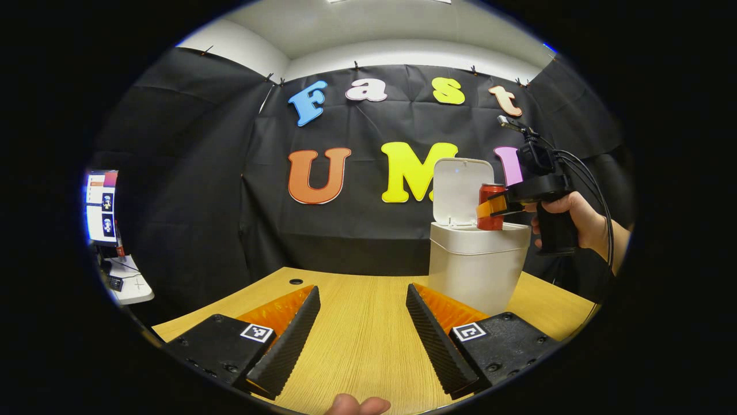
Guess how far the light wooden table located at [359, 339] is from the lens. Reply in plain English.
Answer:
It's roughly 292 mm from the lens.
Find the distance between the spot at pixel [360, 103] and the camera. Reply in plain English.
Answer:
Somewhere near 744 mm.
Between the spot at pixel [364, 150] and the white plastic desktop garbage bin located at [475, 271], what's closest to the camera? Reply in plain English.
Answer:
That would be the white plastic desktop garbage bin located at [475, 271].
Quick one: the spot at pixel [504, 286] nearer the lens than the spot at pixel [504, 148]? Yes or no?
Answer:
Yes.
